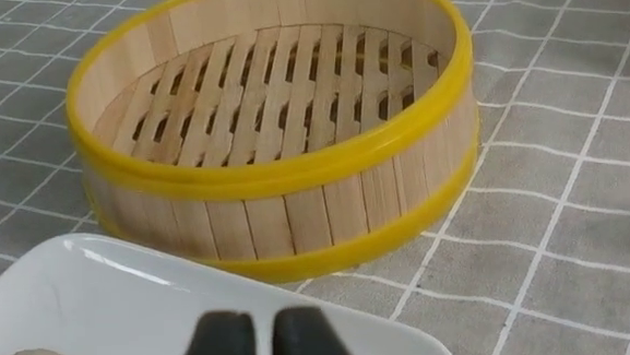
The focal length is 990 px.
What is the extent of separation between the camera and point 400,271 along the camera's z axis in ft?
1.564

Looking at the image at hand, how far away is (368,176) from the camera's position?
1.521 ft

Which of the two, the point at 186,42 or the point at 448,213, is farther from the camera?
the point at 186,42

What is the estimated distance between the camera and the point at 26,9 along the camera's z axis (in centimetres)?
80.2

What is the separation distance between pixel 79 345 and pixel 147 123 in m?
0.155

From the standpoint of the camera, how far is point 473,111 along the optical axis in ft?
1.720

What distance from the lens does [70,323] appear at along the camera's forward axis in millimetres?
465

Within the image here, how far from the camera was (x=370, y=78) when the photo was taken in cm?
57.7

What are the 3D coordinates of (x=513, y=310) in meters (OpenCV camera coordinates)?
(0.085, 0.057, 0.444)

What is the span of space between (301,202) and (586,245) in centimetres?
13.4

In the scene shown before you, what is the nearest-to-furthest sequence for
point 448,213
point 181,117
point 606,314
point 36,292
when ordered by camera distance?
point 606,314 → point 36,292 → point 448,213 → point 181,117

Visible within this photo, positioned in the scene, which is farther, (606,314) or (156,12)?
(156,12)

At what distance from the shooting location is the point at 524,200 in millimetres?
506

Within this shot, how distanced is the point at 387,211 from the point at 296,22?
0.199 m

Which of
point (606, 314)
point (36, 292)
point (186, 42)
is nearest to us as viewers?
point (606, 314)

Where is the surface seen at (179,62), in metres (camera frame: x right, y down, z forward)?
(-0.084, -0.072, 0.612)

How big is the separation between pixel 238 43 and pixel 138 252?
0.195 metres

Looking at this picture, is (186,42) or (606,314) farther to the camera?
(186,42)

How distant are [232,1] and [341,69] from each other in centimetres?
8.7

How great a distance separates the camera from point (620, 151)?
1.743ft

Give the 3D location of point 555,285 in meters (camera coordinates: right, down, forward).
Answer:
(0.106, 0.048, 0.456)

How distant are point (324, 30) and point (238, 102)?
9.2cm

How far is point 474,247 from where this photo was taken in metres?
0.484
